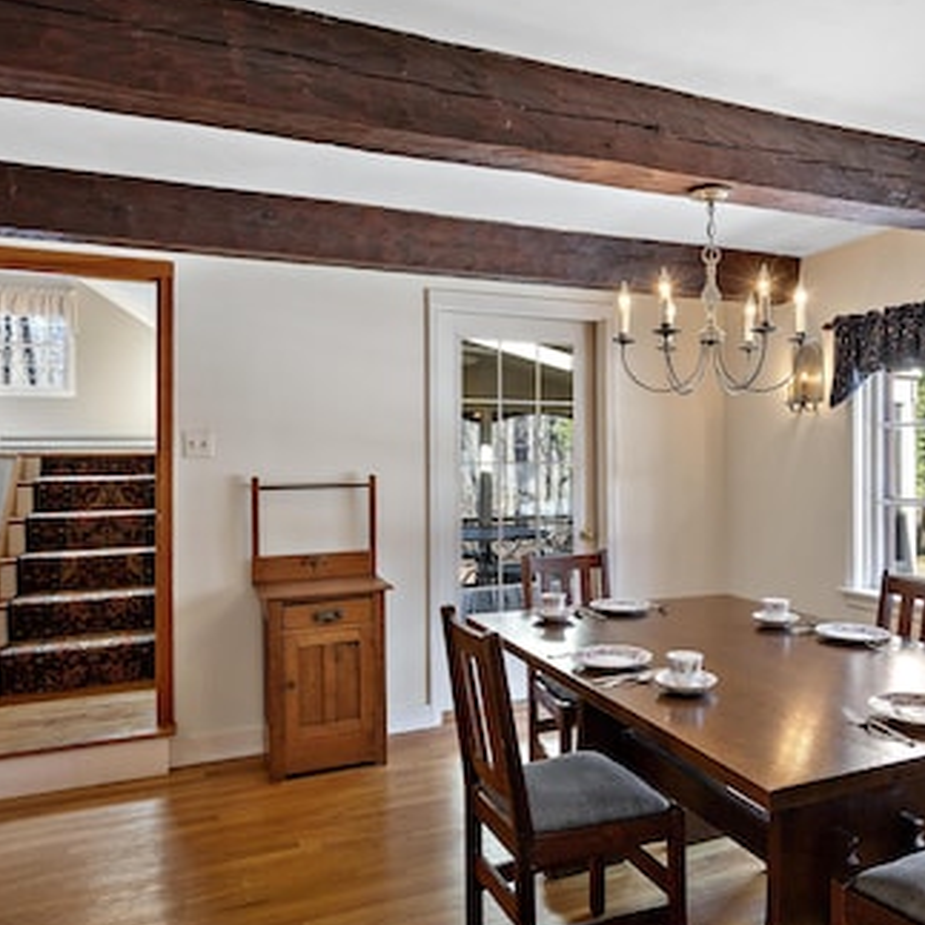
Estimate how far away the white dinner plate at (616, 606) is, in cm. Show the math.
Edges: (588, 605), (652, 609)
Physical span: about 23.7 cm
Apparent span = sqrt((652 - 588)^2 + (609 - 605)^2) = 64 px
Focal length: about 830 px
Depth = focal length * physical span / apparent span = 830 * 23.7 / 64 = 307.4 cm
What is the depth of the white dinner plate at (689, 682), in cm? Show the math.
Edges: (652, 681), (717, 684)
Physical span: about 16.3 cm
Apparent span = sqrt((717 - 652)^2 + (684 - 681)^2) = 65 px
Depth = focal length * physical span / apparent span = 830 * 16.3 / 65 = 208.1 cm
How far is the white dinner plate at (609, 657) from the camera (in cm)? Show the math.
Edges: (576, 659), (652, 659)
Physical span: about 21.4 cm
Apparent span = 652 - 576 = 76 px
Depth = focal length * physical span / apparent span = 830 * 21.4 / 76 = 233.7 cm
